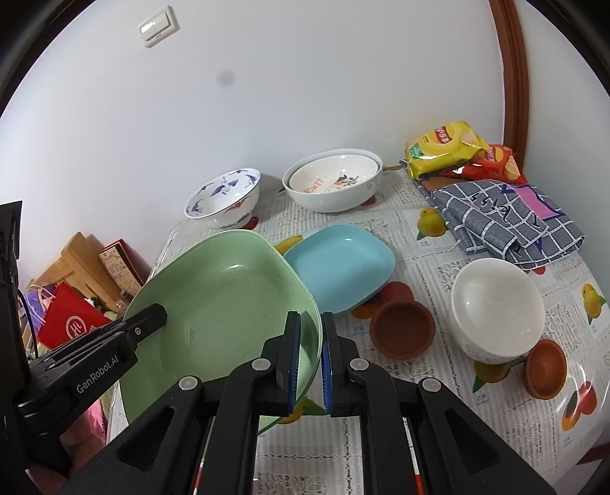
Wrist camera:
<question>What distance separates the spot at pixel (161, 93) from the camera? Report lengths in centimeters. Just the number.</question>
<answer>36.3</answer>
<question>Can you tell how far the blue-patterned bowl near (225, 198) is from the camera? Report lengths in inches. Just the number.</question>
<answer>21.0</answer>
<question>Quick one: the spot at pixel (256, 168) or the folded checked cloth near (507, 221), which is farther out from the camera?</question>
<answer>spot at pixel (256, 168)</answer>
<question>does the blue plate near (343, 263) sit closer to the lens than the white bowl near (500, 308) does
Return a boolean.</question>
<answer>False</answer>
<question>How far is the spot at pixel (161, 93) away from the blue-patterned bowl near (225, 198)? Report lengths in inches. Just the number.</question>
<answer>12.9</answer>
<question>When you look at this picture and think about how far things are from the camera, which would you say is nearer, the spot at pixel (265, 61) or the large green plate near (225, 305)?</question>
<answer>large green plate near (225, 305)</answer>
